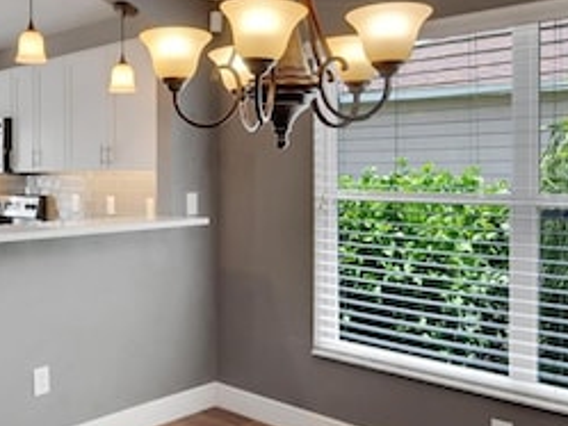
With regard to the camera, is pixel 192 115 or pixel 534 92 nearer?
pixel 534 92

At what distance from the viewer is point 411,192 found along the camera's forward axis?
338 cm

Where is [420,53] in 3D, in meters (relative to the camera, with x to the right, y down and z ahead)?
(0.61, -0.75, 3.28)

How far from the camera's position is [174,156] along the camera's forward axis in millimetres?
3771

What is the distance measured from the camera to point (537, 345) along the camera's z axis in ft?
10.0

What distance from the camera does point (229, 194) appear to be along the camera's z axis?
400 centimetres

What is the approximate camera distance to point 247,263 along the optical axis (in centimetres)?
395

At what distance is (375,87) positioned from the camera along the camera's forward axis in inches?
135

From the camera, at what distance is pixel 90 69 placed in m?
4.30

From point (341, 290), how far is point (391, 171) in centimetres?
68

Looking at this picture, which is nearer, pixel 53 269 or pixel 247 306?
pixel 53 269

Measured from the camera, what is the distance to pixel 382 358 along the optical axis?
3453 mm

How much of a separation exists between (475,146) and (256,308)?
1503 millimetres

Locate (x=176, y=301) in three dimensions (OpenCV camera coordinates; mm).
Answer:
(-623, 499, 3855)

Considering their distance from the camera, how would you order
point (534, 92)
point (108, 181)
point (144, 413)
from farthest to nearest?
1. point (108, 181)
2. point (144, 413)
3. point (534, 92)

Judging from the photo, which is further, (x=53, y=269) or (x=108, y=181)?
(x=108, y=181)

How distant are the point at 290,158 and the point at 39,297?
4.90ft

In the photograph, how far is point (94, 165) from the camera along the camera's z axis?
14.0ft

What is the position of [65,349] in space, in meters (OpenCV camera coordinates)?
(-1.08, 0.67, 3.27)

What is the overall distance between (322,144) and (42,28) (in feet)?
8.31

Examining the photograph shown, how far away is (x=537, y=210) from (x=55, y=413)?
2361mm

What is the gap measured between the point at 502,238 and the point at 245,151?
145 cm

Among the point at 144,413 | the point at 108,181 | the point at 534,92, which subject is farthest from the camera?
the point at 108,181
